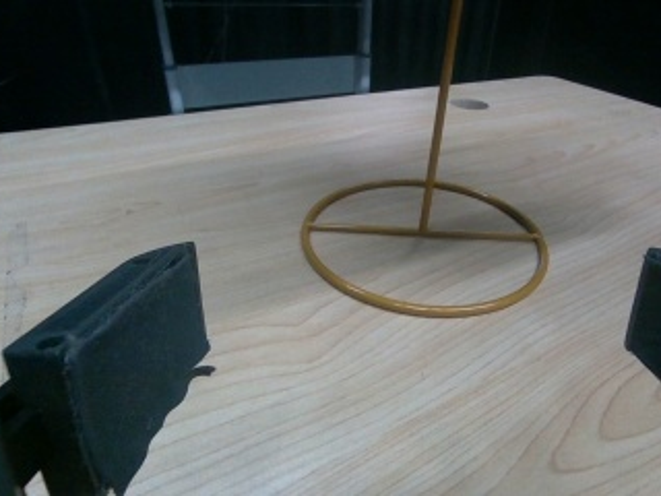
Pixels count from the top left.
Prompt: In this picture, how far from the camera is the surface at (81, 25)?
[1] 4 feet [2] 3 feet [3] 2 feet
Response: [1] 4 feet

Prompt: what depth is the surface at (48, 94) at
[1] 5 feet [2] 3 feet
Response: [1] 5 feet

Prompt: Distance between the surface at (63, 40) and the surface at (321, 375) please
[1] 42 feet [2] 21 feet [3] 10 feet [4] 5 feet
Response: [4] 5 feet

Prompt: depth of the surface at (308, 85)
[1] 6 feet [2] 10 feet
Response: [1] 6 feet

